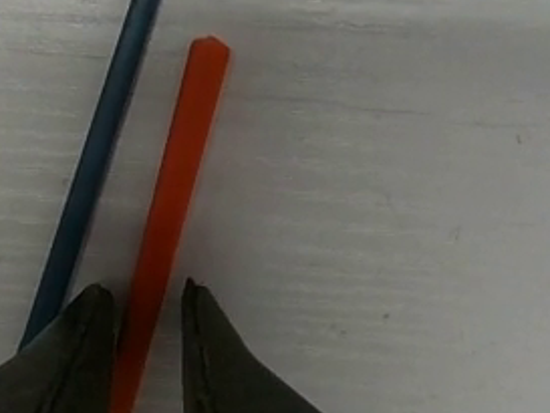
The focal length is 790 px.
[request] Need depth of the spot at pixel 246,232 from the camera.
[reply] 14.7 cm.
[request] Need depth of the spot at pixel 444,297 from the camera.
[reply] 15.4 cm.
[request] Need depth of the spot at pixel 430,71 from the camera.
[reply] 14.3 cm.
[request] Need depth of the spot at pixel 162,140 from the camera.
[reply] 14.1 cm.
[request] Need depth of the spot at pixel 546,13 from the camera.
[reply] 14.2 cm.
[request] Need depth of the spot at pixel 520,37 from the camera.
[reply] 14.3 cm.
